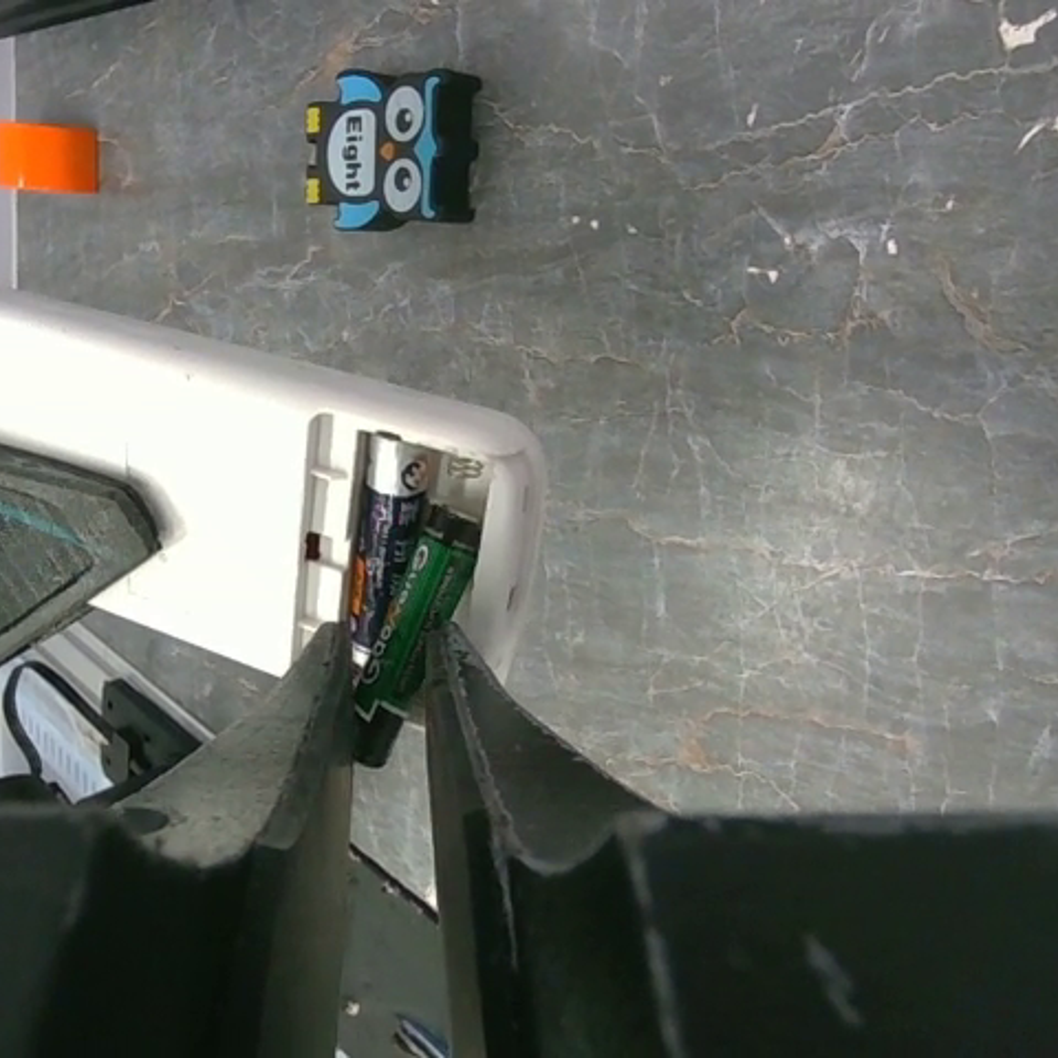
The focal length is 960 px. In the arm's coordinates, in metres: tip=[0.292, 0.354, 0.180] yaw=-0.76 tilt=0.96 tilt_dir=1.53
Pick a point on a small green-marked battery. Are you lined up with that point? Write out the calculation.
Small green-marked battery: pixel (441, 567)
Where the gripper would land if it went straight down: (390, 639)
Gap right in the picture ≈ 0.007 m
Gap up in the picture ≈ 0.012 m
Picture right, in the arm's axes = (cos(yaw), sin(yaw)) = (cos(-0.76), sin(-0.76)) = (0.725, -0.689)
Picture up, in the arm's axes = (-sin(yaw), cos(yaw)) = (0.689, 0.725)
Move = gap right × picture right + gap up × picture up = 0.007 × (0.725, -0.689) + 0.012 × (0.689, 0.725) = (0.013, 0.004) m
New position = tip + move = (0.292, 0.354) + (0.013, 0.004) = (0.305, 0.358) m
Distance to move = √(0.013² + 0.004²) = 0.014 m
Lined up (within 0.02 m)? 0.014 < 0.02, so yes
